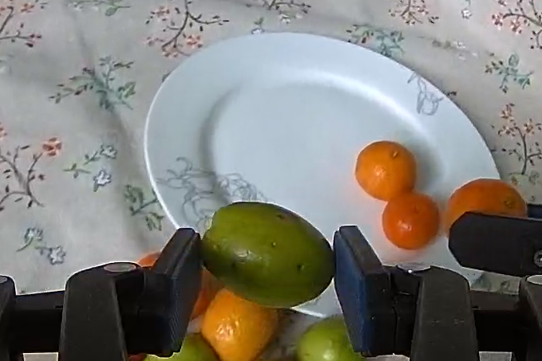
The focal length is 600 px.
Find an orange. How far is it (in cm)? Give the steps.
Position in the image: (237, 327)
Endpoints: (202, 317), (267, 344)
Apparent size = √((267 − 202)² + (344 − 317)²) = 70 px
Physical size ≈ 2.8 cm
Distance from the camera = focal length × physical size / apparent size = 600 × 2.8 / 70 = 24.0 cm
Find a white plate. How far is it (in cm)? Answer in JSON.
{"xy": [268, 118], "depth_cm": 34.8}
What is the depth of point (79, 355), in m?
0.073
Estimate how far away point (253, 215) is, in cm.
14.8
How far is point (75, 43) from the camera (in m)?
0.359
